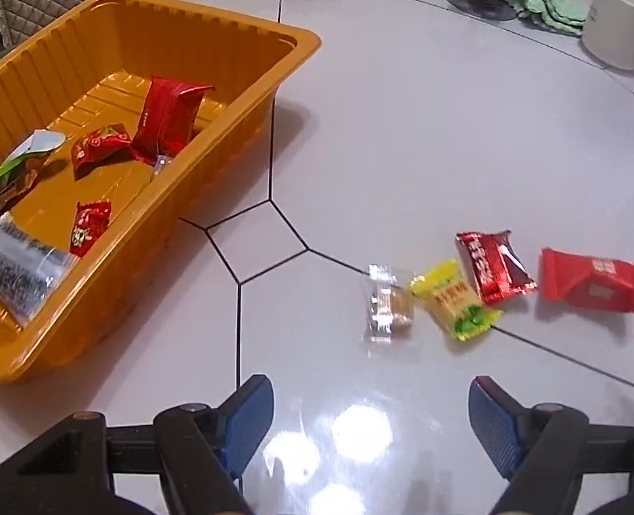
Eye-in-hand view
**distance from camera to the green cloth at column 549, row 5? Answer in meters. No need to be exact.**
Roughly 0.46 m

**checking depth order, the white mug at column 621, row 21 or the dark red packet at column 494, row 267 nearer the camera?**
The dark red packet

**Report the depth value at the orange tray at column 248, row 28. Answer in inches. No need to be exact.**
Roughly 12 in

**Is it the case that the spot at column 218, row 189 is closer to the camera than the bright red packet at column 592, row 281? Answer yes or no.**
No

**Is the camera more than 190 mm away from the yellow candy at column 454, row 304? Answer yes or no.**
Yes

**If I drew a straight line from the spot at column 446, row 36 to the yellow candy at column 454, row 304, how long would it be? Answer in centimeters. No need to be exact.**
Roughly 32 cm

